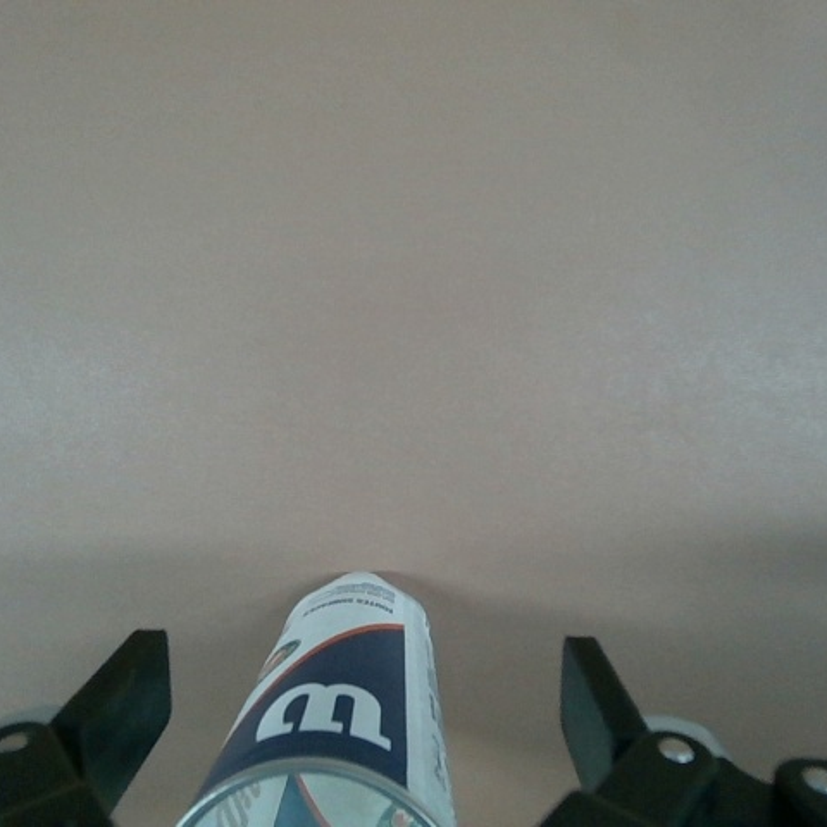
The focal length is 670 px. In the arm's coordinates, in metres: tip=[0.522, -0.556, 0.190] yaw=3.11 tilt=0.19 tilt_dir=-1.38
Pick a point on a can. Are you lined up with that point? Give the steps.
Can: pixel (336, 739)
Spot straight below the gripper: (405, 572)
Offset right in the image ~ -0.011 m
Offset up in the image ~ -0.024 m
Image right, in the arm's axes = (cos(yaw), sin(yaw)) = (cos(3.11), sin(3.11)) = (-1.000, 0.032)
Image up, in the arm's axes = (-sin(yaw), cos(yaw)) = (-0.032, -1.000)
Move = offset right * image right + offset up * image up = -0.011 * (-1.000, 0.032) + (-0.024) * (-0.032, -1.000) = (0.012, 0.024) m
Goal = tip + move = (0.522, -0.556) + (0.012, 0.024) = (0.534, -0.532) m
Distance to move = sqrt(0.012**2 + 0.024**2) = 0.027 m
Lined up (within 0.02 m)? 0.027 >= 0.02, so no
